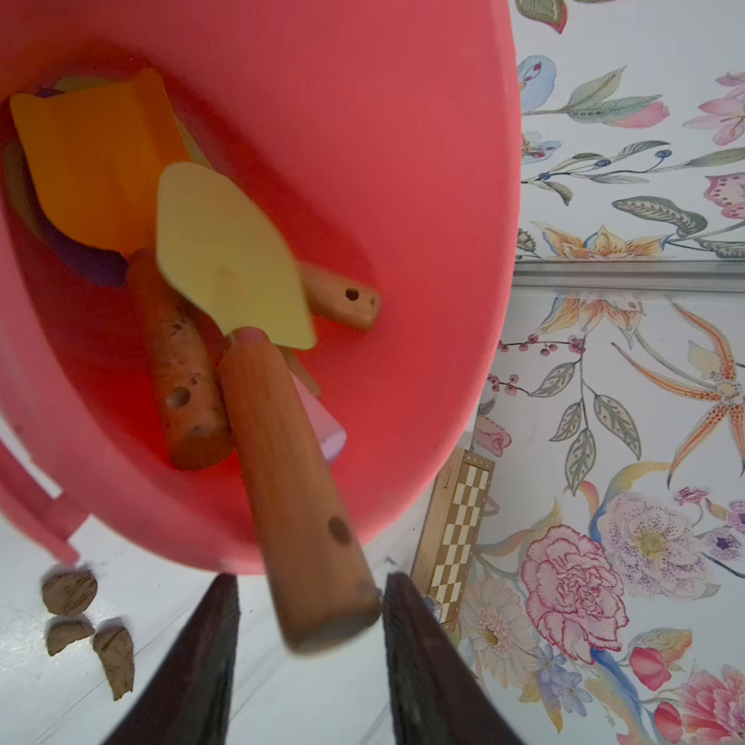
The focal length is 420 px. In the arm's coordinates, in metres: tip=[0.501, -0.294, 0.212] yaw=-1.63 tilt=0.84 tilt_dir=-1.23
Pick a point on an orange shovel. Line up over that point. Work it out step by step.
Orange shovel: pixel (90, 148)
Where the gripper would land: (259, 561)
Error right in the image: about 0.016 m, ignoring height (the point only appears left of the landing spot because of the viewpoint)
Error up in the image: about 0.124 m
Image right, in the arm's axes = (cos(yaw), sin(yaw)) = (cos(-1.63), sin(-1.63)) = (-0.059, -0.998)
Image up, in the arm's axes = (-sin(yaw), cos(yaw)) = (0.998, -0.059)
Move = error right * image right + error up * image up = 0.016 * (-0.059, -0.998) + 0.124 * (0.998, -0.059) = (0.123, -0.023) m
Target = tip + move = (0.501, -0.294) + (0.123, -0.023) = (0.624, -0.317) m
Length of the move = sqrt(0.123^2 + (-0.023)^2) = 0.125 m
Lined up before moving (within 0.02 m)? 0.125 >= 0.02, so no
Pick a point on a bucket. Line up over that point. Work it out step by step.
Bucket: pixel (400, 193)
Where the gripper would land: (259, 561)
Error right in the image: about 0.132 m
Error up in the image: about 0.109 m
Image right, in the arm's axes = (cos(yaw), sin(yaw)) = (cos(-1.63), sin(-1.63)) = (-0.059, -0.998)
Image up, in the arm's axes = (-sin(yaw), cos(yaw)) = (0.998, -0.059)
Move = error right * image right + error up * image up = 0.132 * (-0.059, -0.998) + 0.109 * (0.998, -0.059) = (0.101, -0.138) m
Target = tip + move = (0.501, -0.294) + (0.101, -0.138) = (0.602, -0.432) m
Length of the move = sqrt(0.101^2 + (-0.138)^2) = 0.171 m
Lined up before moving (within 0.02 m)? 0.171 >= 0.02, so no
